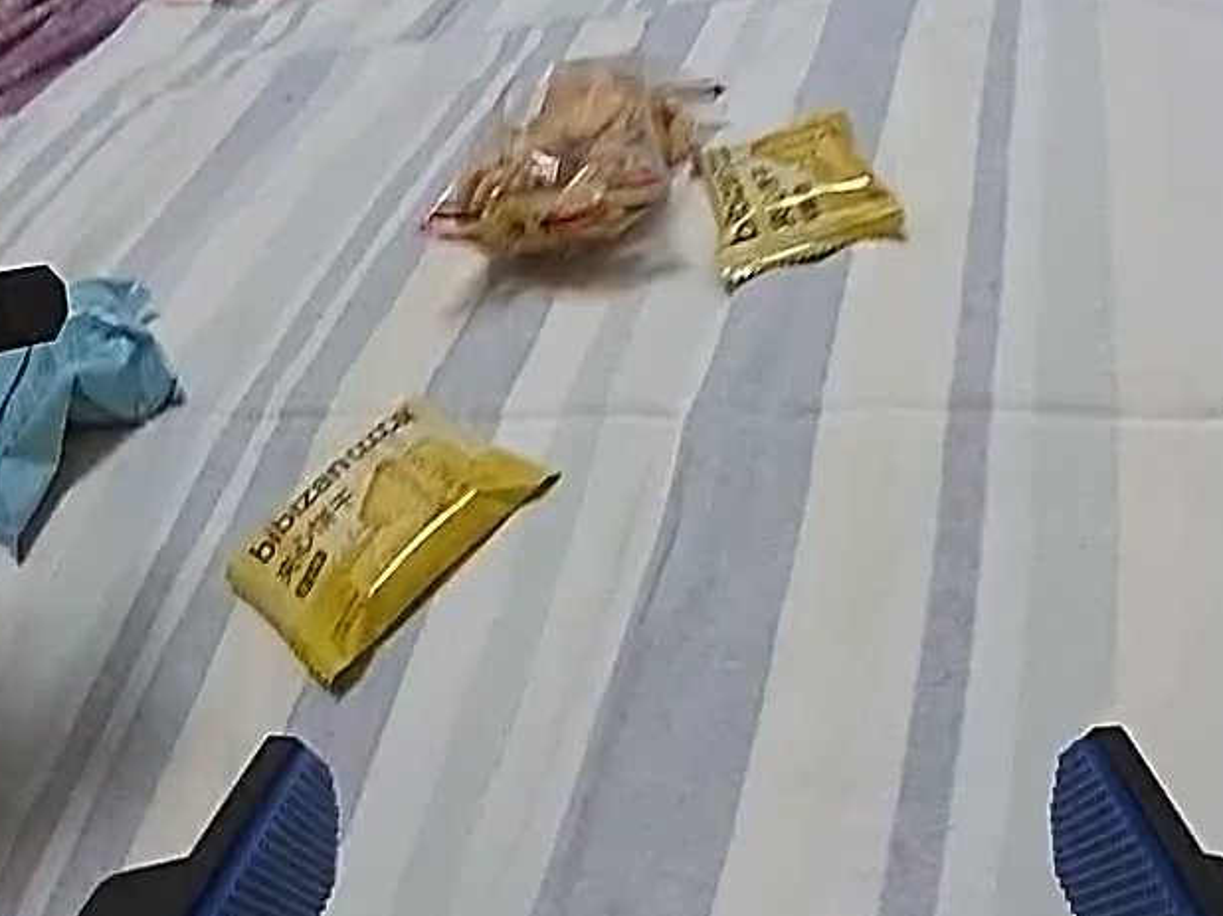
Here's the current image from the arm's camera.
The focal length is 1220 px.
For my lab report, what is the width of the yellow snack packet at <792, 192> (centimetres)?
Approx. 4.7 centimetres.
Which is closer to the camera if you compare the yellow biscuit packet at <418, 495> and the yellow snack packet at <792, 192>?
The yellow biscuit packet.
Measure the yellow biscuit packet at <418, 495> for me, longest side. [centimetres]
Approx. 7.2 centimetres.
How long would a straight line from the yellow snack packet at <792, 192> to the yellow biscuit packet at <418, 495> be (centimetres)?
Approx. 13.8 centimetres.
